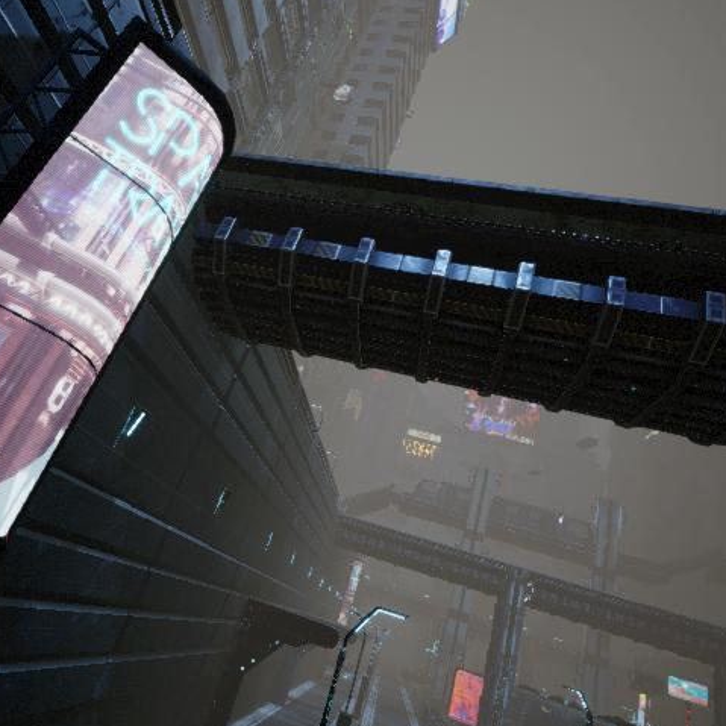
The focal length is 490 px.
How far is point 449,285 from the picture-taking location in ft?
27.8

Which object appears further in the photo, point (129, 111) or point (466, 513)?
point (466, 513)

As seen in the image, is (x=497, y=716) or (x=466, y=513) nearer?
(x=497, y=716)

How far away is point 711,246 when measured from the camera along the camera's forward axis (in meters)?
8.25

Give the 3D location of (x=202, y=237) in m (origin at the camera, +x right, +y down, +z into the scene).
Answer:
(-3.06, -2.35, 9.12)

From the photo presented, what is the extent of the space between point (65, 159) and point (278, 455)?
1278cm

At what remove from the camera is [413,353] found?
9.48 metres

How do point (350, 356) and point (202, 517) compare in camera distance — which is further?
point (202, 517)

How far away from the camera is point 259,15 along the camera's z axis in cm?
2881

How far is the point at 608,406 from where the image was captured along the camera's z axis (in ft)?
30.2

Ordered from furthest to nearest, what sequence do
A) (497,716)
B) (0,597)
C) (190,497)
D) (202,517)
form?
(497,716) > (202,517) > (190,497) > (0,597)

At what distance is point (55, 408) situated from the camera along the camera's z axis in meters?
6.87

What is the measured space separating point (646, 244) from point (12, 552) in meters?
10.6

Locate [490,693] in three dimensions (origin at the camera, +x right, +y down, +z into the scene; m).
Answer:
(7.91, 20.78, 29.79)

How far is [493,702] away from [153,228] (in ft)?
111

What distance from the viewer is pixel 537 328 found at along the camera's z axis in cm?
818

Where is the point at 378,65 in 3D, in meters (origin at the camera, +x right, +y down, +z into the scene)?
(1.44, -33.98, 58.90)

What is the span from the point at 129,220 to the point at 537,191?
6.39m

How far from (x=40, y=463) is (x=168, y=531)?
522 cm

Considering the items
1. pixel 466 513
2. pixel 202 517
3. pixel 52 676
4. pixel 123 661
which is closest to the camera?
pixel 52 676

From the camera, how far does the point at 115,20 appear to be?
257 inches

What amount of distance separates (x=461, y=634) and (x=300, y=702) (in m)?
28.2

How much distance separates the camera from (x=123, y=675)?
975 cm
